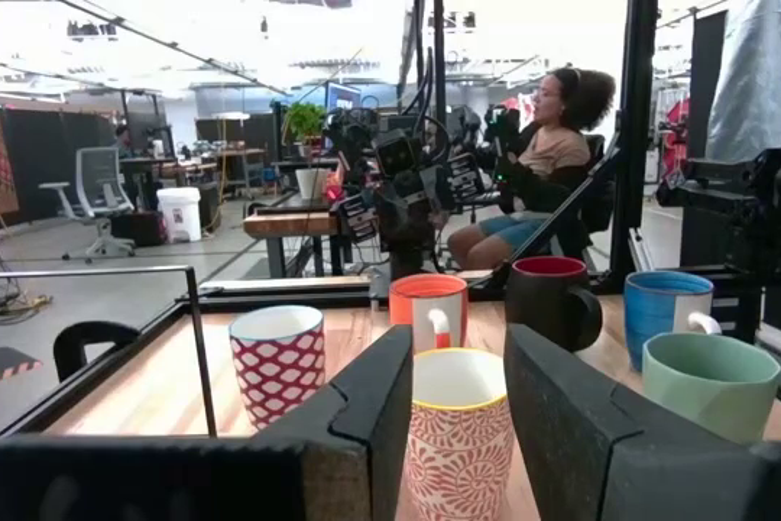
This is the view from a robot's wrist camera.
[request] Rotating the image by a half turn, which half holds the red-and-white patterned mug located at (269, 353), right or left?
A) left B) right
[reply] B) right
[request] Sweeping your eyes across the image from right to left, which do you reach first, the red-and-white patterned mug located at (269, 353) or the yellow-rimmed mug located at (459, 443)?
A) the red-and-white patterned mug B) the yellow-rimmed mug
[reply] B) the yellow-rimmed mug
